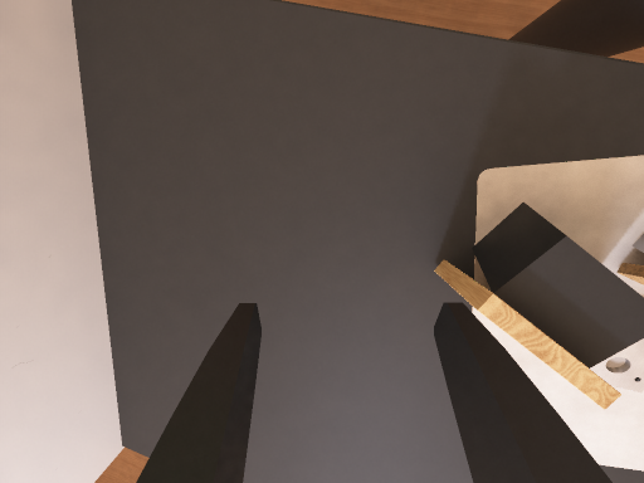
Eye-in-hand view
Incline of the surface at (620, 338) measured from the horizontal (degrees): 0°
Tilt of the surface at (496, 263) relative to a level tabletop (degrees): 90°
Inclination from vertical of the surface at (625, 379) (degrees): 89°
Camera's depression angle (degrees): 64°
